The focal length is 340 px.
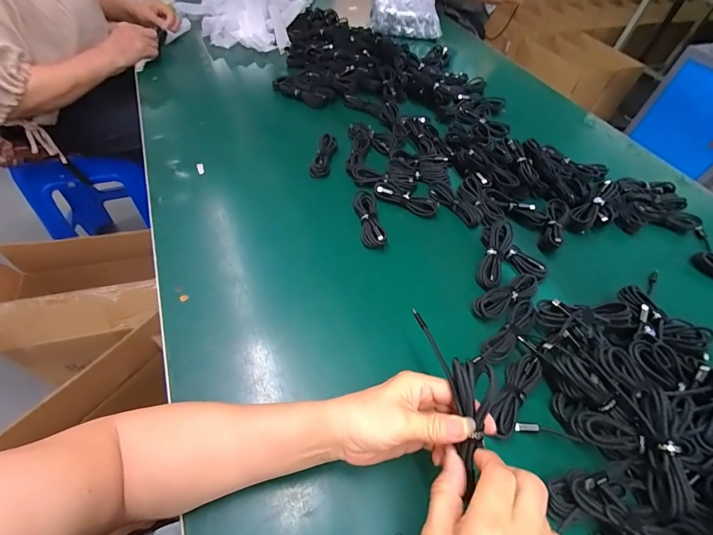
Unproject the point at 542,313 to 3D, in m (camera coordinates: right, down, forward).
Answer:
(0.243, 0.060, 0.446)

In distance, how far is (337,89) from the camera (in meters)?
0.77

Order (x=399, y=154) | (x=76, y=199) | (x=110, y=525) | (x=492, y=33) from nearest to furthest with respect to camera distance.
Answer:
(x=110, y=525), (x=399, y=154), (x=76, y=199), (x=492, y=33)

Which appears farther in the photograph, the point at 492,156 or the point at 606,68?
the point at 606,68

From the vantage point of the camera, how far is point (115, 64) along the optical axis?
0.76 metres

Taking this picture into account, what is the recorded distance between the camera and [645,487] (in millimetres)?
335

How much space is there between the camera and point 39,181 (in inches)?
35.22

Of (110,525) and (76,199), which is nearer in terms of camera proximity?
(110,525)

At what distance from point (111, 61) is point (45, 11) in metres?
0.13

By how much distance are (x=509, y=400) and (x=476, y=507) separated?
0.686 ft

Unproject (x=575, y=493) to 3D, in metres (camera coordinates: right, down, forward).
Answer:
(0.203, 0.209, 0.316)

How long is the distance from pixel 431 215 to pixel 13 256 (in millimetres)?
1067

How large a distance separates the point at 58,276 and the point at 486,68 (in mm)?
1579

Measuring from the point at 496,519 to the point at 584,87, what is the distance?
238.3cm

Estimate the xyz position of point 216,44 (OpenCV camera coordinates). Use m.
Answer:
(-0.376, -0.598, 0.915)

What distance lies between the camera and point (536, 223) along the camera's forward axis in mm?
568

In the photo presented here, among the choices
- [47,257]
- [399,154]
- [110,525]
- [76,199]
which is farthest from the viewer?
[76,199]

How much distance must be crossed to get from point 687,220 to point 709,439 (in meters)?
0.42

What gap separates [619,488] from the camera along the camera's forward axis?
1.081 feet

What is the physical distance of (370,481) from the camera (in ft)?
1.08

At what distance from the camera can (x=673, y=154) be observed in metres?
1.76

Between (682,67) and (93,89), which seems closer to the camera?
(93,89)

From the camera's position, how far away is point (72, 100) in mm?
722
